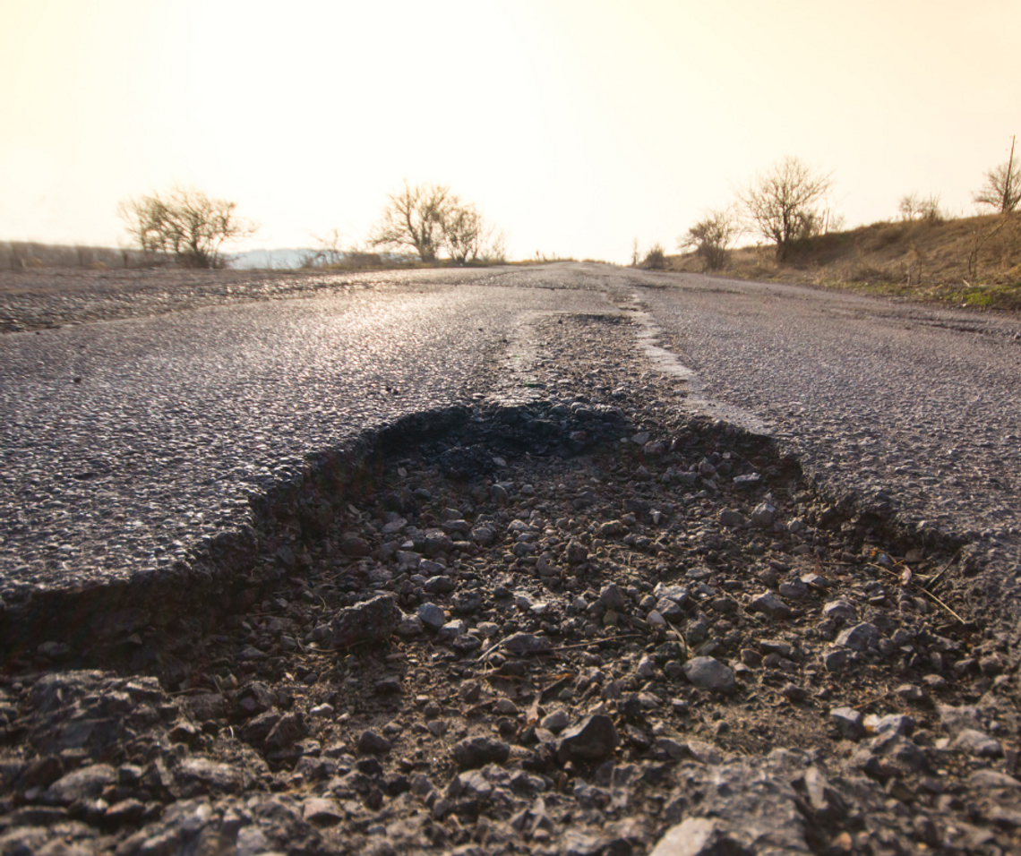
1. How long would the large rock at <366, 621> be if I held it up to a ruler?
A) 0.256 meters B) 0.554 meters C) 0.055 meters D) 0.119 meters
C) 0.055 meters
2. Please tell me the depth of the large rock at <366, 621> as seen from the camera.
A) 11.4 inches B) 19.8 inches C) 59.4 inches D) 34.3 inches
B) 19.8 inches
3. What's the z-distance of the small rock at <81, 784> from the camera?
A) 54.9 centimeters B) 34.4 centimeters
B) 34.4 centimeters
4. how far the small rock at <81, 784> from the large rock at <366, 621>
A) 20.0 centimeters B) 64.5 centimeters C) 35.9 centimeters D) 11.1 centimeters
A) 20.0 centimeters
